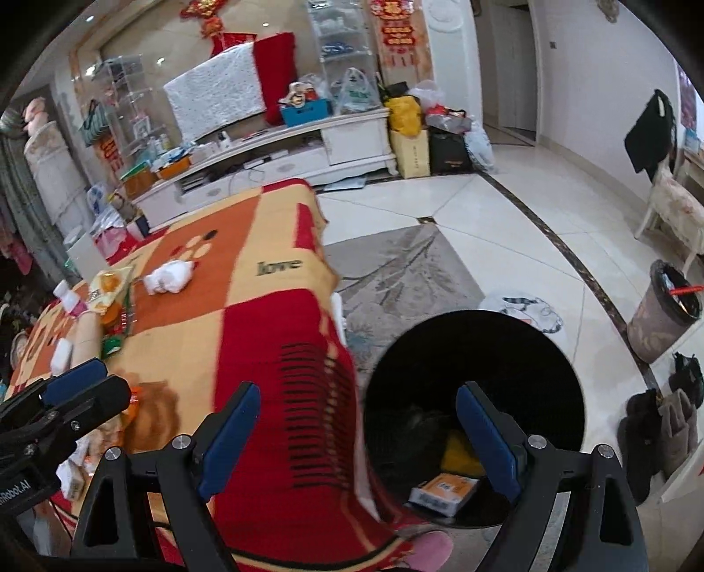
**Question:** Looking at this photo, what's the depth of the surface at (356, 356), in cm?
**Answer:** Approx. 79.5 cm

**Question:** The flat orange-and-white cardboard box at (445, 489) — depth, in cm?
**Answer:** Approx. 25.1 cm

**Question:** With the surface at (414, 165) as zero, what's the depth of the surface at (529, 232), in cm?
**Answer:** Approx. -47.1 cm

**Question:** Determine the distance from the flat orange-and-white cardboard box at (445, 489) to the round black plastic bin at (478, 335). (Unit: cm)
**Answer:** Approx. 18.0 cm

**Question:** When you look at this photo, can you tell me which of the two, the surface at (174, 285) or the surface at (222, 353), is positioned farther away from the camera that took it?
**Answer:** The surface at (174, 285)

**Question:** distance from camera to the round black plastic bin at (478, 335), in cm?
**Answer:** Approx. 26.7 cm

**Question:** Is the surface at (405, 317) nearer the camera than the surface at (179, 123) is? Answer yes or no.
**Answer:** Yes

